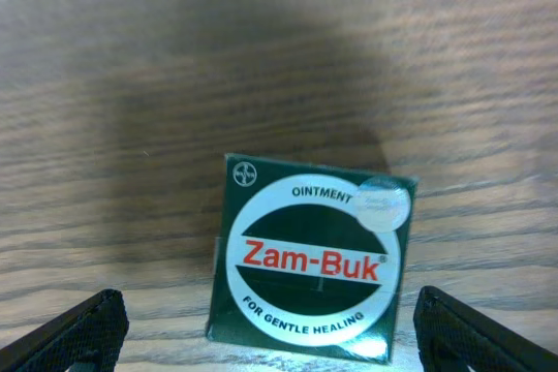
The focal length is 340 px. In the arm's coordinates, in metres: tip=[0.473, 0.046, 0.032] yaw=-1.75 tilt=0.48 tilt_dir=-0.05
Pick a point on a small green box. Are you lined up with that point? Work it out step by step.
Small green box: pixel (311, 249)
Going straight down, the gripper lands at: (262, 292)
Error right in the image ≈ 0.015 m
Error up in the image ≈ 0.014 m
Image right, in the arm's axes = (cos(yaw), sin(yaw)) = (cos(-1.75), sin(-1.75)) = (-0.178, -0.984)
Image up, in the arm's axes = (-sin(yaw), cos(yaw)) = (0.984, -0.178)
Move = error right × image right + error up × image up = 0.015 × (-0.178, -0.984) + 0.014 × (0.984, -0.178) = (0.011, -0.017) m
New position = tip + move = (0.473, 0.046) + (0.011, -0.017) = (0.484, 0.029) m
Distance to move = √(0.011² + (-0.017)²) = 0.02025 m
Lined up (within 0.02 m)? 0.02025 ≥ 0.02, so no
